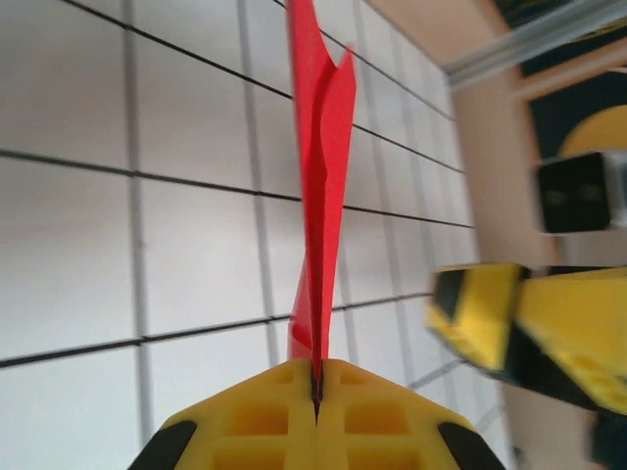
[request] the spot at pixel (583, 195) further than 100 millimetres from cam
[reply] yes
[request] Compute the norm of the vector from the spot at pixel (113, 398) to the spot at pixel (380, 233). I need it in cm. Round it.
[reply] 32 centimetres
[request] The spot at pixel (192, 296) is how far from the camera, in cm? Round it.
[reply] 25 centimetres
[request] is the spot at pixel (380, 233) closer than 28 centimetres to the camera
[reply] no
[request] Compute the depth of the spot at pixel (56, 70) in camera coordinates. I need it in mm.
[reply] 212 millimetres
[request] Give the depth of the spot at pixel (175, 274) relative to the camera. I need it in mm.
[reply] 245 millimetres
